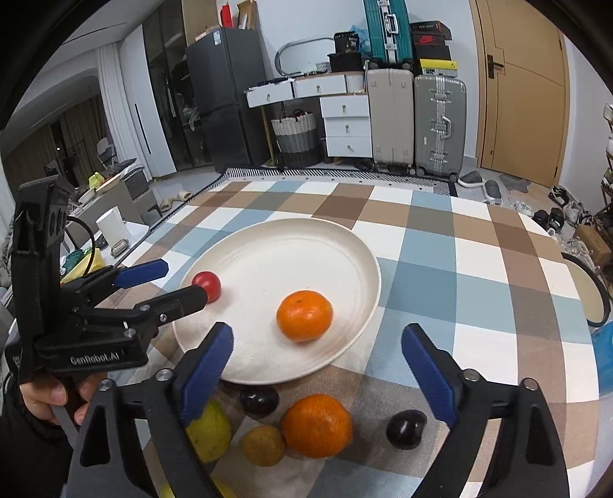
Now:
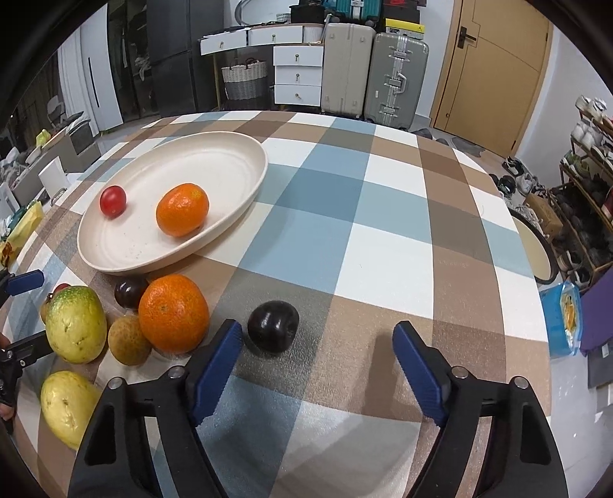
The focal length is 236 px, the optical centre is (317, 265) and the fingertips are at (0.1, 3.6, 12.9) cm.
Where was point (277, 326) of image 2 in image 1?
[414, 431]
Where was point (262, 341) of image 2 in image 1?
[400, 443]
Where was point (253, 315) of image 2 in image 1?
[391, 424]
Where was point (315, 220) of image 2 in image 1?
[424, 323]
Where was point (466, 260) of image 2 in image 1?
[541, 343]
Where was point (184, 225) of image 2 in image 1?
[310, 334]
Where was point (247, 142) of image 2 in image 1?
[349, 236]
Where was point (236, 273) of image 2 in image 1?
[364, 381]
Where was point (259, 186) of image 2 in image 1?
[379, 298]
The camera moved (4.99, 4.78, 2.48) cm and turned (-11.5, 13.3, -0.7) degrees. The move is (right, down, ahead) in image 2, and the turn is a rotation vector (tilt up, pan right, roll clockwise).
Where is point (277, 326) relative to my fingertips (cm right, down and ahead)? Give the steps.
Match in image 1: (414, 431)
Lens distortion: too large to triangulate
Depth ≈ 11.2 cm
Right of the camera = (x - centre x) · depth / focal length = (277 - 317) · 11.2 / 236 = -1.9 cm
Down from the camera = (y - centre y) · depth / focal length = (326 - 265) · 11.2 / 236 = 2.9 cm
From the fingertips = (right, down, depth) - fingertips = (-1.9, 2.9, 11.2) - (0.1, 3.6, 12.9) = (-2.0, -0.7, -1.7) cm
Would the fingertips close on that exact spot? maybe
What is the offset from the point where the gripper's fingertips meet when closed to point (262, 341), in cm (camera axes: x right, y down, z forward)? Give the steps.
Match in image 1: (400, 443)
Lens distortion: too large to triangulate
Depth ≈ 11.2 cm
Right of the camera ≈ -2.8 cm
Down from the camera ≈ 3.8 cm
From the fingertips = (right, down, depth) - fingertips = (-2.8, 3.8, 11.2) - (0.1, 3.6, 12.9) = (-2.9, 0.2, -1.7) cm
Would the fingertips close on that exact spot? maybe
